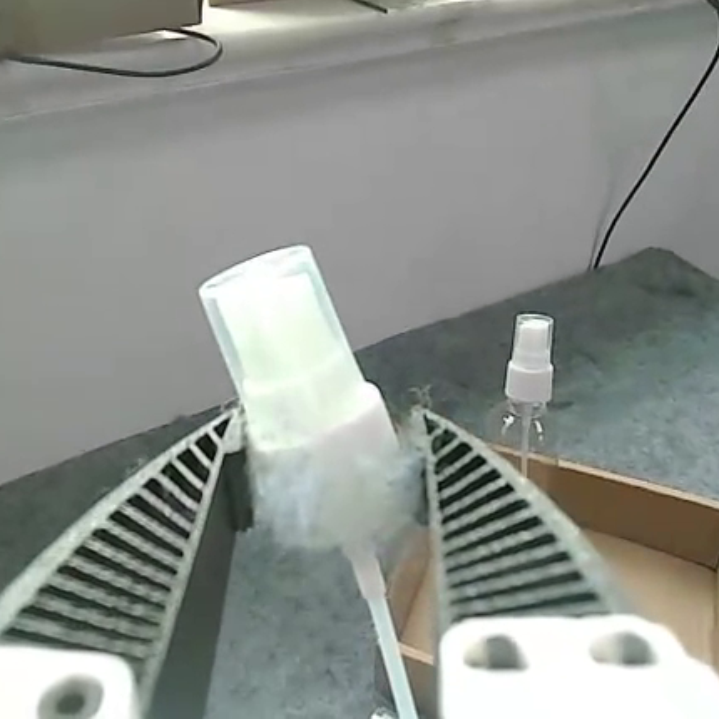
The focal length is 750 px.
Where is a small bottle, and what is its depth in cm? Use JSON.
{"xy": [517, 427], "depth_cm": 38.8}
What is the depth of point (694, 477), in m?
0.488
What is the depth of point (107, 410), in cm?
50.4
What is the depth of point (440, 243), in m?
0.599
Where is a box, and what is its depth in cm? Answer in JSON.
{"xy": [673, 544], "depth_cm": 42.1}
